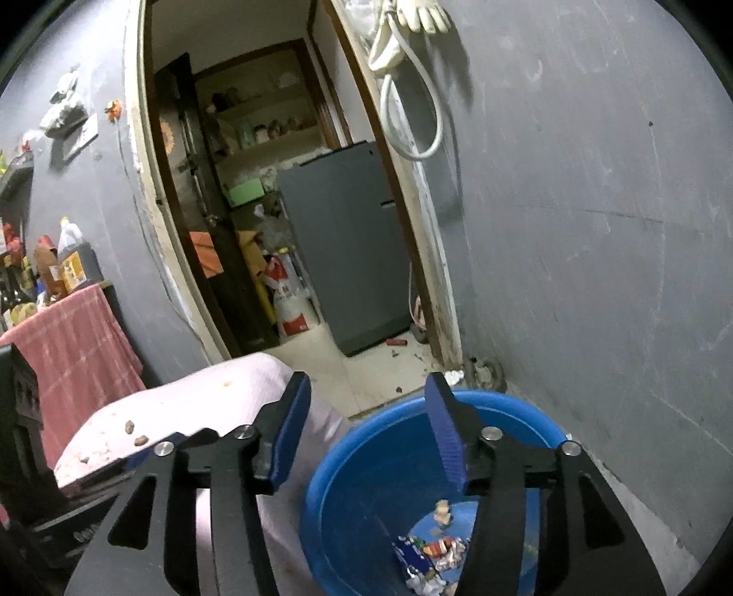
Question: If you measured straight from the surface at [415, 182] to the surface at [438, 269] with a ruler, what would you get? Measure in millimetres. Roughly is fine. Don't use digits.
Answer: two hundred seventy millimetres

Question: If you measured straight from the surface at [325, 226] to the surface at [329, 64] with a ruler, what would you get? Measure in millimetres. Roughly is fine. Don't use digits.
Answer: one thousand two hundred eighty-two millimetres

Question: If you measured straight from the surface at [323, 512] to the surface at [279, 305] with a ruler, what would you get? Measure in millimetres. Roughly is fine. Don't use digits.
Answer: one thousand five hundred seven millimetres

